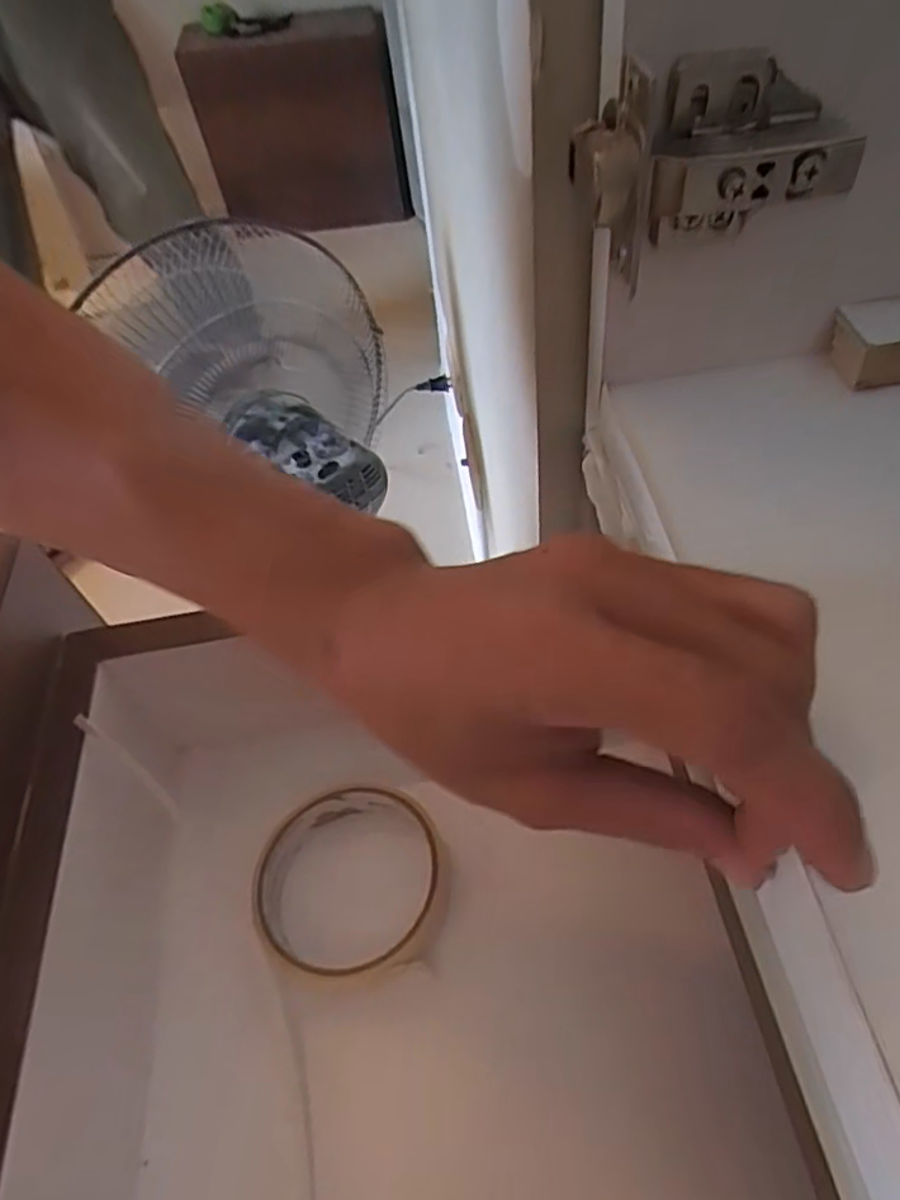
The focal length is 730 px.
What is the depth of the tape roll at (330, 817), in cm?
34.0
